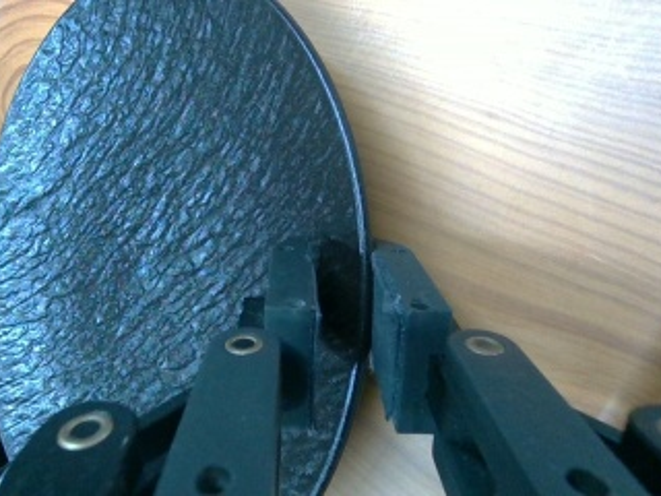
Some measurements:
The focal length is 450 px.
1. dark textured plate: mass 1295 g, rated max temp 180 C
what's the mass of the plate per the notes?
The plate's mass is listed as 1295 g.
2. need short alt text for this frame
Black gripper fingers straddle the edge of a dark, rounded, textured plate on a wood-grain surface.
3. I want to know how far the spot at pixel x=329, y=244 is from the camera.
about 100 millimeters
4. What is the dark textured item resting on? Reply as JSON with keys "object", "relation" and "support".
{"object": "dark textured item", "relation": "on", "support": "wood-grain surface"}
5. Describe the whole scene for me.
A close-up view looks past two black gripper fingers at a light wood-grain surface. A dark, shiny plate-like item with a rippled texture and a curved rim fills the left side. The fingers are on either side of its rim.
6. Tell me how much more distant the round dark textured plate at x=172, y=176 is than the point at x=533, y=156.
about 46 millimeters
